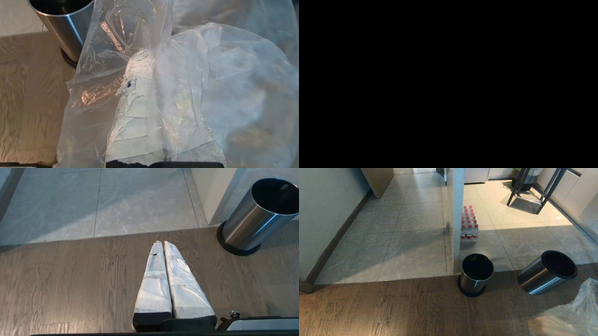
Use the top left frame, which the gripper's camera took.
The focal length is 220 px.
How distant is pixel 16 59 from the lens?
0.793 meters

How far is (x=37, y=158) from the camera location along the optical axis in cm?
67.0

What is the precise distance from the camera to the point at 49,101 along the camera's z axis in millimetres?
736

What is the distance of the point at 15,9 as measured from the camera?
88.0 cm

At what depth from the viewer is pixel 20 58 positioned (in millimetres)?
795

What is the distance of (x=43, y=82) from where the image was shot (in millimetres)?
763

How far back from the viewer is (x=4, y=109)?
724mm

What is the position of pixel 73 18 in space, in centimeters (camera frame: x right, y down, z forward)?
(-18.7, -16.0, 51.8)

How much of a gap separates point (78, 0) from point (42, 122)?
1.369ft

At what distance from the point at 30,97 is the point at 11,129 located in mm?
115

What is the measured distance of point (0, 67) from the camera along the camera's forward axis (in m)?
0.780

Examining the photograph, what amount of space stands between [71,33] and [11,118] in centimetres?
38.4

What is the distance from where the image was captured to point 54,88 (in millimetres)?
753

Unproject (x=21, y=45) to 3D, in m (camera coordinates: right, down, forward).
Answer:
(-0.498, -0.148, 0.815)

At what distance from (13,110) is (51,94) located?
0.439 feet

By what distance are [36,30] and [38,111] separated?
13.25 inches

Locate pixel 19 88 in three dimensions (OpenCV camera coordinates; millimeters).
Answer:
(-462, 16, 752)
